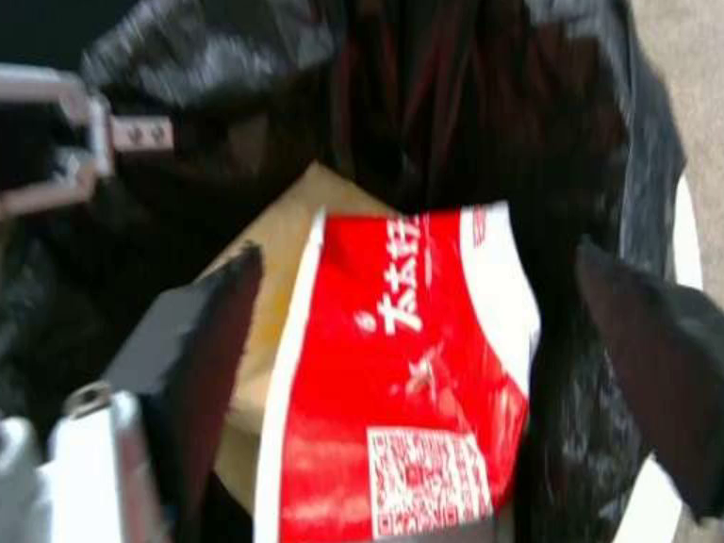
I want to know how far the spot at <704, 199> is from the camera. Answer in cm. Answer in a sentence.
The depth of the spot at <704, 199> is 66.0 cm.
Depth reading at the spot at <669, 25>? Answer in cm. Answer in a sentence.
The spot at <669, 25> has a depth from the camera of 86.1 cm.
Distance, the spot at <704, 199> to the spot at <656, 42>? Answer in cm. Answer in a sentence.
The distance of the spot at <704, 199> from the spot at <656, 42> is about 30.9 cm.
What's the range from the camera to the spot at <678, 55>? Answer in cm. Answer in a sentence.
The spot at <678, 55> sits 81.9 cm from the camera.
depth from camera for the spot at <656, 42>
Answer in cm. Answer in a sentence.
The spot at <656, 42> appears at a camera distance of 84.2 cm.
